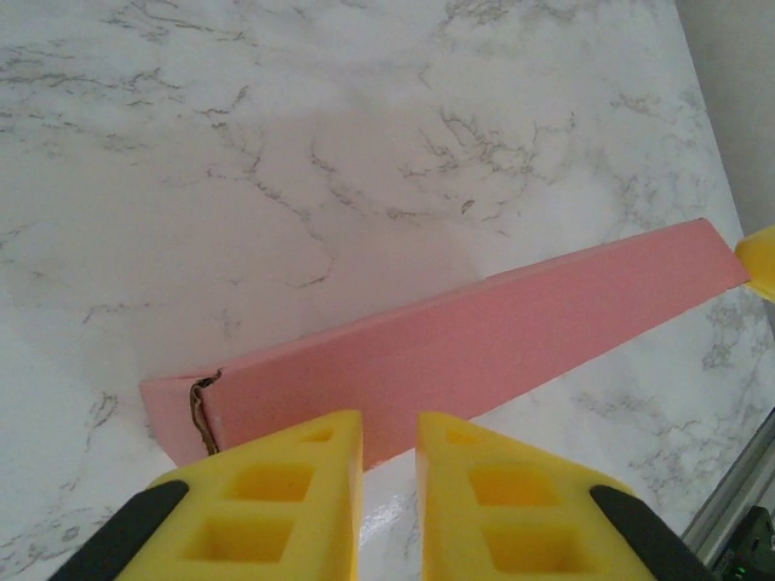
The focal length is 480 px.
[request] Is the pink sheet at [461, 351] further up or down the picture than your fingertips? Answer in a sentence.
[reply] In the picture, the pink sheet at [461, 351] appears further up.
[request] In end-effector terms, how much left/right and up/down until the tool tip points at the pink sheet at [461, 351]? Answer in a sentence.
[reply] Adjust 0.7 in to the right and 0.1 in up.
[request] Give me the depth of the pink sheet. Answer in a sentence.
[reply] Its depth is about 4.5 in.
